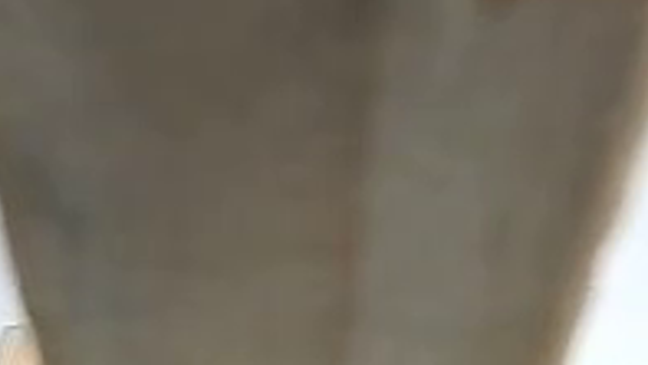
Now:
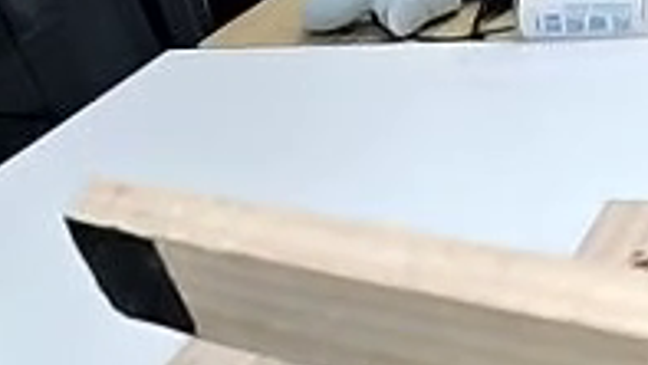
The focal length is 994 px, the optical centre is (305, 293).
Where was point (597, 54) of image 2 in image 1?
hidden
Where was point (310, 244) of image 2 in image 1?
moved
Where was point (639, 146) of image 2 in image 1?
hidden
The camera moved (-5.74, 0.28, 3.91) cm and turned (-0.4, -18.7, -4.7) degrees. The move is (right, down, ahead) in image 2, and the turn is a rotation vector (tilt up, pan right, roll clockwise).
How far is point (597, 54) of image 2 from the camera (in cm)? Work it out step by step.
Match in image 1: hidden, so can't triangulate
Depth: about 51.0 cm
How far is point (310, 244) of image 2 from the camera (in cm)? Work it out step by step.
Match in image 1: it moved, so can't triangulate
Depth: about 13.3 cm
